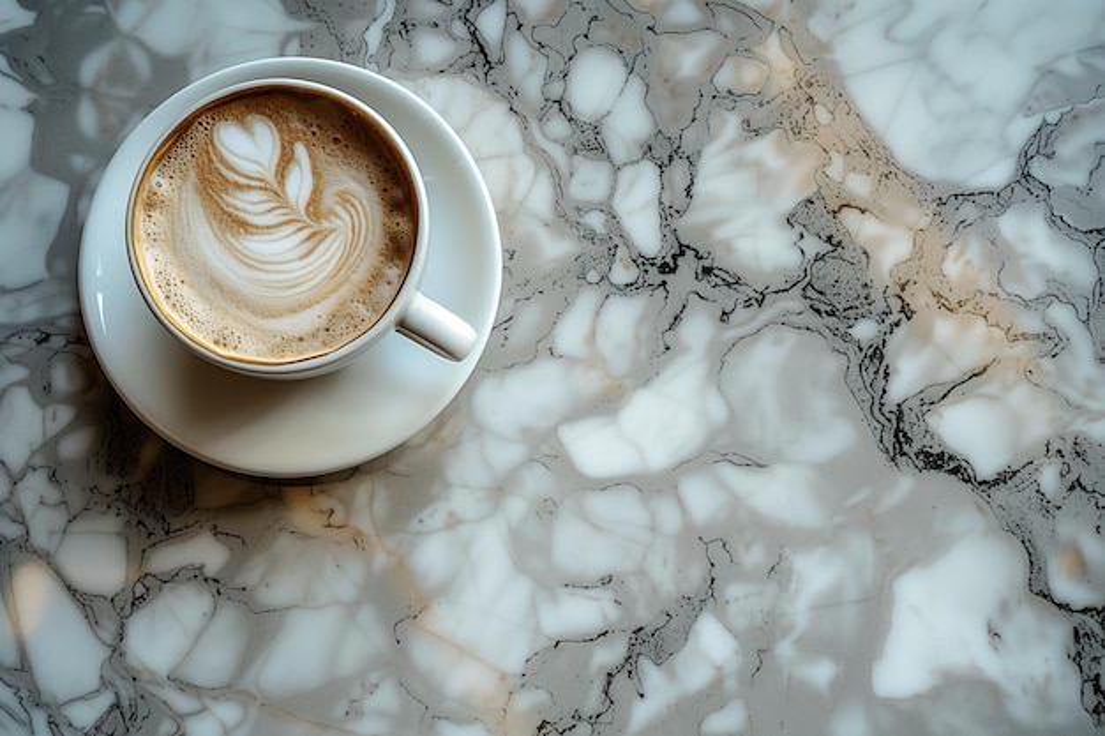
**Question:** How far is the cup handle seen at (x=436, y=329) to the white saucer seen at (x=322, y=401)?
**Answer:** 6.3 cm

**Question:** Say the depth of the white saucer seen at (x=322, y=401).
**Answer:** 62.5 cm

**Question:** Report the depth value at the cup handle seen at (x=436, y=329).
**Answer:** 58.8 cm

